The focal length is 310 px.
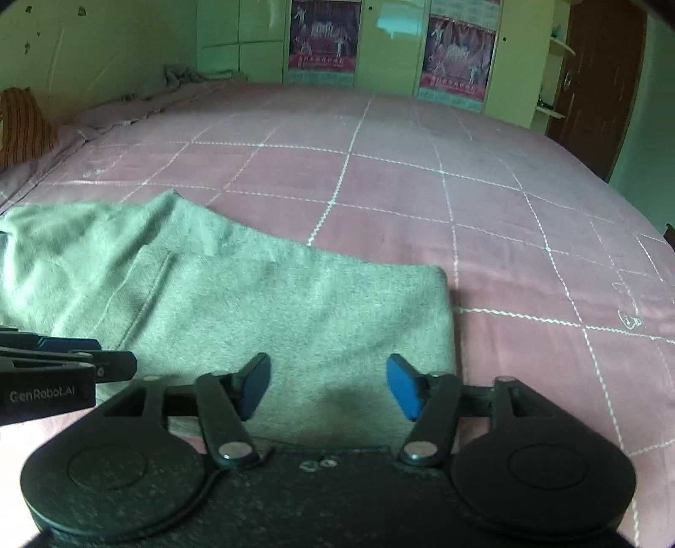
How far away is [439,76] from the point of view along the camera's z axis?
1.381m

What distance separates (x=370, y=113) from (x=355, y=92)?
1.203 ft

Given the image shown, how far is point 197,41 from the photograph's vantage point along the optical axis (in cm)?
136.0

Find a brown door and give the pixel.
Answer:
(598, 84)

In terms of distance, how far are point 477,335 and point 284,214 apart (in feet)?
0.804

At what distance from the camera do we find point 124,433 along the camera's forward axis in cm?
5.3

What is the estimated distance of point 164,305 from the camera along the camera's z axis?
229 mm

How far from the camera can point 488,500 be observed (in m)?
0.039

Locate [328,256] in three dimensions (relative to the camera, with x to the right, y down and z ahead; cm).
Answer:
(-0.4, -2.5, 27.4)

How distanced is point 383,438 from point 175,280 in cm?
20.8

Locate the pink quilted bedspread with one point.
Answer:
(422, 177)

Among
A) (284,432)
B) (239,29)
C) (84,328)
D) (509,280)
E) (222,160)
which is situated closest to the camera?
(284,432)

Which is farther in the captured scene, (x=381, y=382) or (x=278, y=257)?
(x=278, y=257)

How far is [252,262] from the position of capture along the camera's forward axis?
26.6 cm

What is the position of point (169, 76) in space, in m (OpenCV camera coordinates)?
(-0.691, -0.879, 0.971)

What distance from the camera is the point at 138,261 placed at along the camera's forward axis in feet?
0.845

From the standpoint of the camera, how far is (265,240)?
0.962 feet

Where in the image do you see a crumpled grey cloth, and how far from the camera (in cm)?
(182, 76), 102.7 cm

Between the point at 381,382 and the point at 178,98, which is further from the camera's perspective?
the point at 178,98

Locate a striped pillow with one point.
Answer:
(25, 122)

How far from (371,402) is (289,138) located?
20.98 inches
